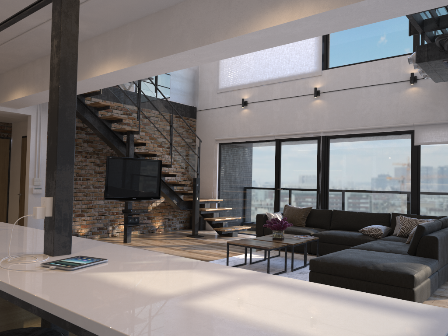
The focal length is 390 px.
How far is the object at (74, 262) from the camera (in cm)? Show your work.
Endpoints: (41, 265), (107, 259)
Physical size ≈ 30.5 cm
Size in pixels = √((107 - 41)² + (265 - 259)²) = 66 px
Depth = focal length · physical size / size in pixels = 390 · 30.5 / 66 = 180.2 cm
